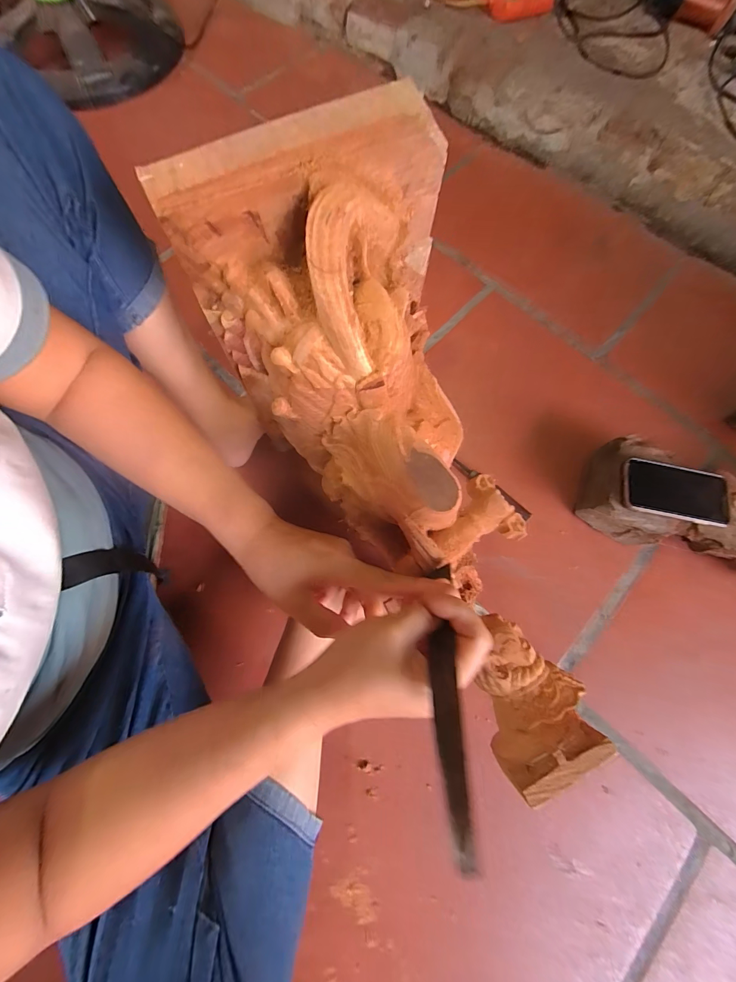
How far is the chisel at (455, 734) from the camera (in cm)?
21.3
